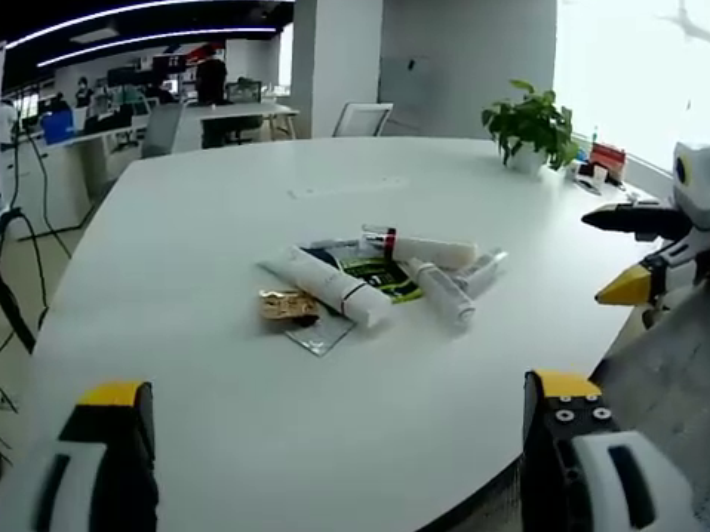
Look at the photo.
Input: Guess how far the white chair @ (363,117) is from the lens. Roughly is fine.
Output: 1.37 m
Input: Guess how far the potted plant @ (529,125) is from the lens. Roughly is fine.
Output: 0.87 m
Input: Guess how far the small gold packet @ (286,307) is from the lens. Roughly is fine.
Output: 0.33 m
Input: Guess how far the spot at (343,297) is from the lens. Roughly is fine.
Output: 0.33 m
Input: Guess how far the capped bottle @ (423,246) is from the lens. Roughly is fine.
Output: 0.42 m
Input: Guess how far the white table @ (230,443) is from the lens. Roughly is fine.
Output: 0.20 m
